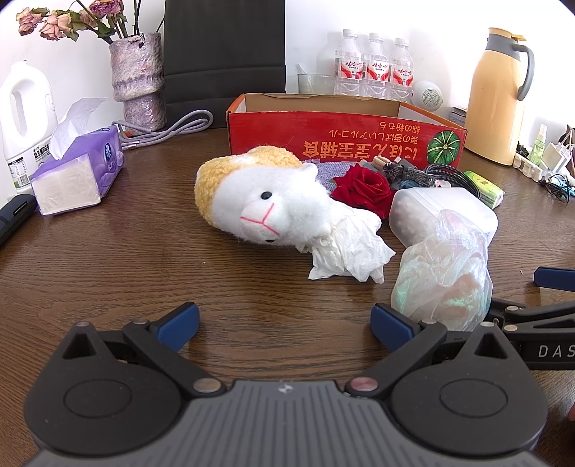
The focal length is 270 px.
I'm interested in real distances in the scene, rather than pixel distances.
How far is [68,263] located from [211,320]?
16.3 cm

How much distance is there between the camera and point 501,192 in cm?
27.1

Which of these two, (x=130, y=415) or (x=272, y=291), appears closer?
(x=130, y=415)

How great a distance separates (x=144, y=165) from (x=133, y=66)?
0.28 m

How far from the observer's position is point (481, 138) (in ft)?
1.43

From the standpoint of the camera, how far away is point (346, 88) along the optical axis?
1.723 ft

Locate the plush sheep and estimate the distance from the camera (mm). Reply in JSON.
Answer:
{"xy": [258, 198], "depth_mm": 155}

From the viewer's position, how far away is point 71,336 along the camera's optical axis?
6.8 centimetres

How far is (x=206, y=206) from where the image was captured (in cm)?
19.1

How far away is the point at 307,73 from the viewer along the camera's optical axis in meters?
0.55

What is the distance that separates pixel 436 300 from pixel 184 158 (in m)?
0.38

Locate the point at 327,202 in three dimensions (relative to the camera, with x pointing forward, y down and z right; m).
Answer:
(0.169, -0.024, 0.027)

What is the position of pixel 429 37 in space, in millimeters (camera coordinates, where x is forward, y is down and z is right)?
(460, -518, 366)

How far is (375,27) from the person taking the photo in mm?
464

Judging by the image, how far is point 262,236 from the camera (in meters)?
0.15

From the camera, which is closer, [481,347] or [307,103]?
[481,347]

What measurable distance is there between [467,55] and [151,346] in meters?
0.86

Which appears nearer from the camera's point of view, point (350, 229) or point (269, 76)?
point (350, 229)
